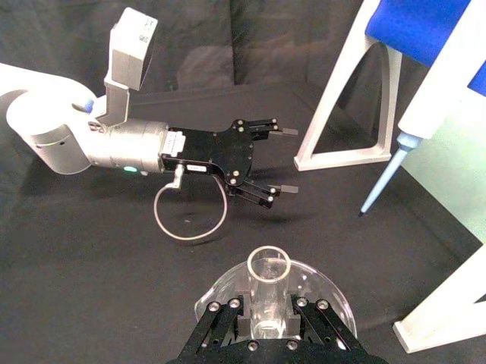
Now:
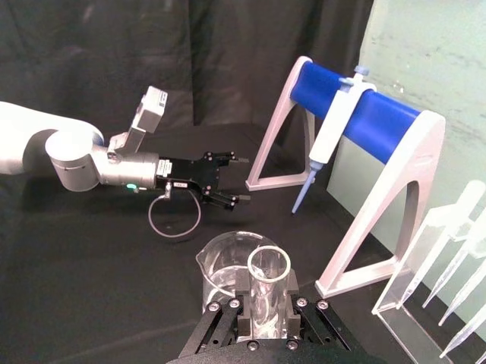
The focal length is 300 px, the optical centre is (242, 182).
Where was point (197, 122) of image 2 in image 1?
[239, 81]
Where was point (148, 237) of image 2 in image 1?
[159, 235]
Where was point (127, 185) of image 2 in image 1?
[125, 168]
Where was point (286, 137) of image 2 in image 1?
[351, 98]
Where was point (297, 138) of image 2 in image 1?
[365, 99]
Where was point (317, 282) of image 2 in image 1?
[397, 323]
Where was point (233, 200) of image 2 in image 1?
[272, 193]
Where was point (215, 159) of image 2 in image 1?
[248, 130]
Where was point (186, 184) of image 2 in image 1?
[205, 168]
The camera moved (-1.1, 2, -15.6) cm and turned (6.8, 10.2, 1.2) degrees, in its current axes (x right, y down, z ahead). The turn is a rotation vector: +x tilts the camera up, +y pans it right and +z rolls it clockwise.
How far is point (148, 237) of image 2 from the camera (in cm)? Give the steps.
Same point in image 1: (159, 235)
Lens distortion: small
Without the rotation = (159, 235) rotated by (-6.8, -10.2, -1.2) degrees = (96, 280)
Disparity in x = 96 - 148 = -52 px
Pixels from centre = 96 - 242 = -146 px
Depth = (focal length * move right - pixels from centre * move ahead) / disparity = (300 * (-1.1) - (-146) * (-15.6)) / (-52) = (-330 - 2277.6) / (-52) = -2607.6 / (-52) = 50.1 cm
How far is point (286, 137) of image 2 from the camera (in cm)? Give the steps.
Same point in image 1: (351, 98)
Lens distortion: small
Without the rotation = (351, 98) rotated by (-6.8, -10.2, -1.2) degrees = (290, 137)
Disparity in x = 290 - 286 = 4 px, too small to triangulate
Estimated depth ≈ 96.1 cm
